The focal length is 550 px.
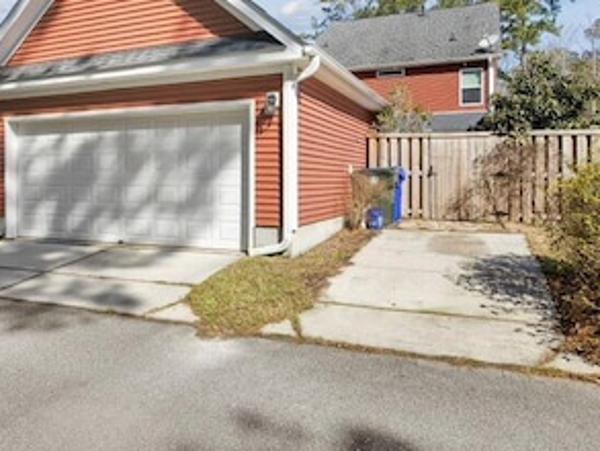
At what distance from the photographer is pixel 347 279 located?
22.6 feet

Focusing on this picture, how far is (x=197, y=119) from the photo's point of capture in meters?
8.48

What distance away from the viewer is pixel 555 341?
191 inches

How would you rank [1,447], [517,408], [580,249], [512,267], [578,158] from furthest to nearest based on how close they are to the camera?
[578,158]
[512,267]
[580,249]
[517,408]
[1,447]

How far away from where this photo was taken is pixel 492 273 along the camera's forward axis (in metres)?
7.22

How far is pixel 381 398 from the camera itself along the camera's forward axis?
12.5 feet

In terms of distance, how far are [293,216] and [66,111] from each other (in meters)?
4.44

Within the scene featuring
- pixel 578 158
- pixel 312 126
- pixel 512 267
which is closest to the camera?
pixel 512 267

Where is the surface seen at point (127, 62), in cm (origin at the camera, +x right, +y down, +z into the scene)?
(-277, -262, 845)

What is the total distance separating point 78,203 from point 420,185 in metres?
7.13

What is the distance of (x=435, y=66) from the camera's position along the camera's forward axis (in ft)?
74.5

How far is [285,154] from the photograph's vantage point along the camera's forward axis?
25.8 feet

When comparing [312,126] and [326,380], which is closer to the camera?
[326,380]

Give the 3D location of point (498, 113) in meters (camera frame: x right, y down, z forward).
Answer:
(5.17, -3.01, 14.89)

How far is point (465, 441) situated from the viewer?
326 cm

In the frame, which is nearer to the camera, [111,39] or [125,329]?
[125,329]

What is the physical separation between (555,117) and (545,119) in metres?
0.23

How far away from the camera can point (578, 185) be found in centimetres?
572

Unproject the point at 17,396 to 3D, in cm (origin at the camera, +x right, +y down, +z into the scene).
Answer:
(-191, 113, 369)

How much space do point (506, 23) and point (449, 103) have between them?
1813 cm

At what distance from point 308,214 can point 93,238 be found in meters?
3.71

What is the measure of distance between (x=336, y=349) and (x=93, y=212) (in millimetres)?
6074

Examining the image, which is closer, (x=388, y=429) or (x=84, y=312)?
(x=388, y=429)
